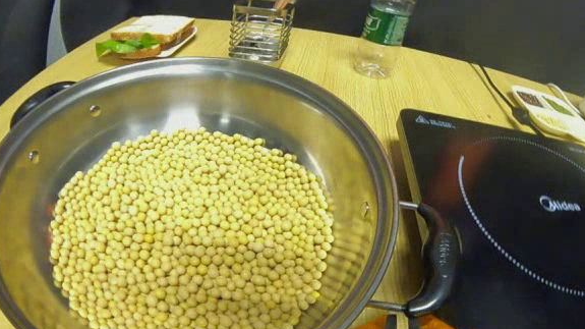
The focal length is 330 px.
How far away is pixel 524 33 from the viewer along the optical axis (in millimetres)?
574

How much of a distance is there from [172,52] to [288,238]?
1.284ft

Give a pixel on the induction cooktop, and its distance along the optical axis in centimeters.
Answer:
(552, 225), 18.1 centimeters

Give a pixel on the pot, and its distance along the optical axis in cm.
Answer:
(186,220), 22.6 cm

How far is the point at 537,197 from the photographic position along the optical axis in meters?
0.21

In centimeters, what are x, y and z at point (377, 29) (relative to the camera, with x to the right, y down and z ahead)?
(10.8, -21.8, 41.1)

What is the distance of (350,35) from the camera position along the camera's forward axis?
2.231 ft

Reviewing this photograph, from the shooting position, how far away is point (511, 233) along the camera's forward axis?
0.18 m

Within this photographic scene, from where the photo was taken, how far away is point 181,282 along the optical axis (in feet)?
0.62

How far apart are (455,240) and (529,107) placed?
16.40 inches

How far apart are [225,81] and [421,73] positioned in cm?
38.2

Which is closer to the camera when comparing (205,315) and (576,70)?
(205,315)

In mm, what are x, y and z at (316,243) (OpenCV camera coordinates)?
(14, 60, 213)

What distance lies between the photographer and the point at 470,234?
17.9 cm

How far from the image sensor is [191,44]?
20.58 inches

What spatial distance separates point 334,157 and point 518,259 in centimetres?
15.5

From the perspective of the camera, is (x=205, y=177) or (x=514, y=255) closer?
(x=514, y=255)

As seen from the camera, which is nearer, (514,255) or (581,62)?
(514,255)

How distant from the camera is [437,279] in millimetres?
147
